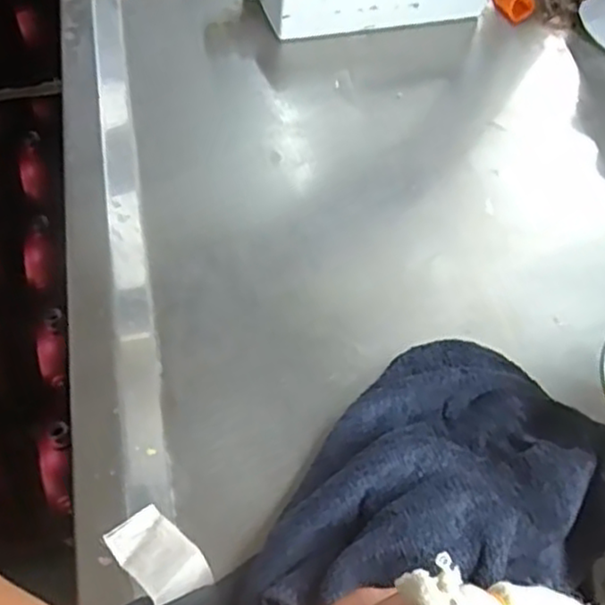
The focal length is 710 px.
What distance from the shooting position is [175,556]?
30.6 centimetres

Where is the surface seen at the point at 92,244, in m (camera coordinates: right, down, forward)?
(-0.118, -0.033, 0.400)

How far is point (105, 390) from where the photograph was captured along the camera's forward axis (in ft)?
1.169

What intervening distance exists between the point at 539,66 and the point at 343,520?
1.859 ft

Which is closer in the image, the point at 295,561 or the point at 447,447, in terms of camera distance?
the point at 295,561

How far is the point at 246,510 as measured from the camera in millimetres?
336

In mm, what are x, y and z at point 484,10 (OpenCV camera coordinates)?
(150, -241, 582)

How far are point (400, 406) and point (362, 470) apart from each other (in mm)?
51

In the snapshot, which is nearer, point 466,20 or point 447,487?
point 447,487

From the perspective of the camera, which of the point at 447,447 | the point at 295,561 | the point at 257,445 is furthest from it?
the point at 257,445

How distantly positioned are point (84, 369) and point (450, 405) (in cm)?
18.5

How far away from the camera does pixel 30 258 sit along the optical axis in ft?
3.165

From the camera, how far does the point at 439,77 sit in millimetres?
640

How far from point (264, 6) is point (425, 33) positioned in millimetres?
132

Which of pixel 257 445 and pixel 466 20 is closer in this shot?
pixel 257 445

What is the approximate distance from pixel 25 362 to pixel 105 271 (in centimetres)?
54.6

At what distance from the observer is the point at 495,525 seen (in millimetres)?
294

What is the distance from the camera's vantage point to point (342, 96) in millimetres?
629

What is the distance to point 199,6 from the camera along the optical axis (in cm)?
56.4

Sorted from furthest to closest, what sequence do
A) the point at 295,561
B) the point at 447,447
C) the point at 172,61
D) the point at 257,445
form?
1. the point at 172,61
2. the point at 257,445
3. the point at 447,447
4. the point at 295,561

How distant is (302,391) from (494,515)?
0.118 meters

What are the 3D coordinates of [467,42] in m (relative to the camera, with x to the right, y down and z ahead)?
(0.140, -0.221, 0.600)

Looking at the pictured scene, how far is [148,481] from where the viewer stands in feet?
1.101
